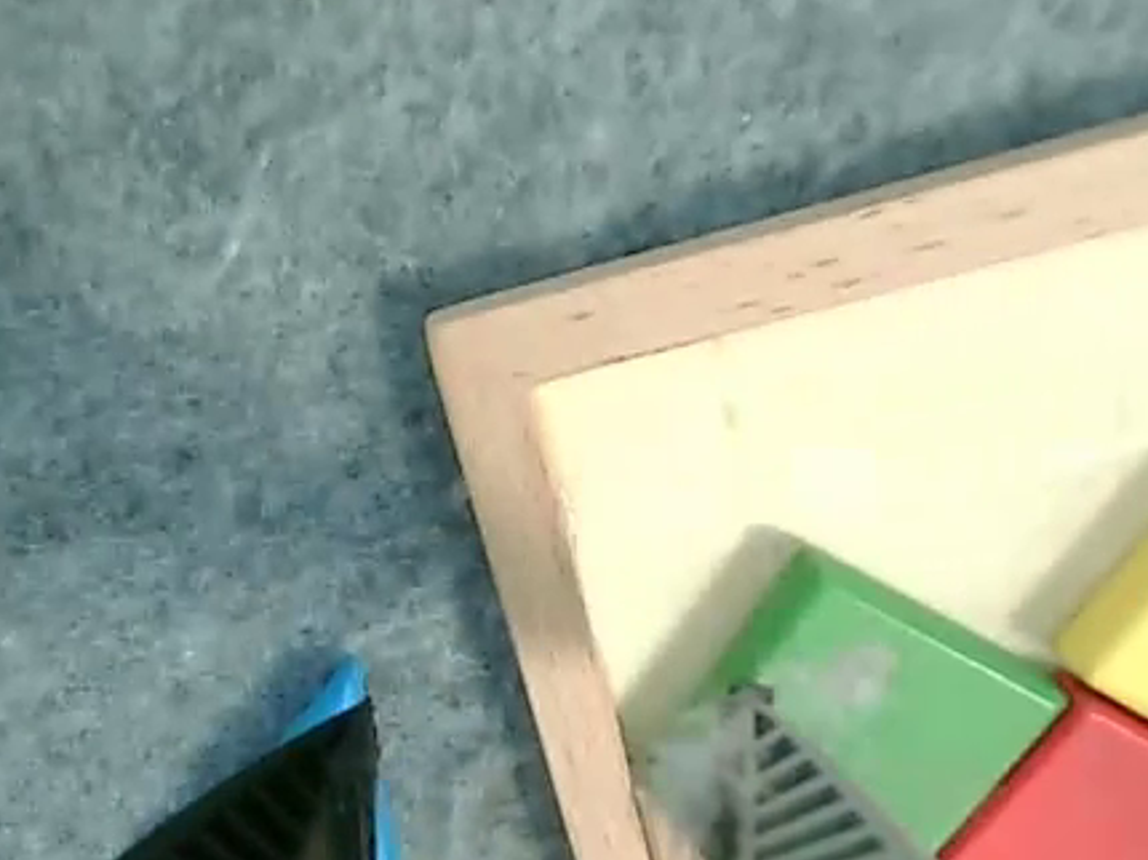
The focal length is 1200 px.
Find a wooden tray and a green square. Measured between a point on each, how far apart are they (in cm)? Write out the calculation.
Wooden tray: at (959, 377), depth ≈ 13.4 cm
Green square: at (925, 711), depth ≈ 14.1 cm
Difference across the image ≈ 3.8 cm
Depth difference = 14.1 − 13.4 = 0.7 cm
Distance = √(difference across the image² + depth difference²) = √(3.8² + 0.7²) = 3.9 cm
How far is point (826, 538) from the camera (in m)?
0.143
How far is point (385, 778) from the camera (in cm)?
16.2
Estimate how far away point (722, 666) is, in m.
0.147
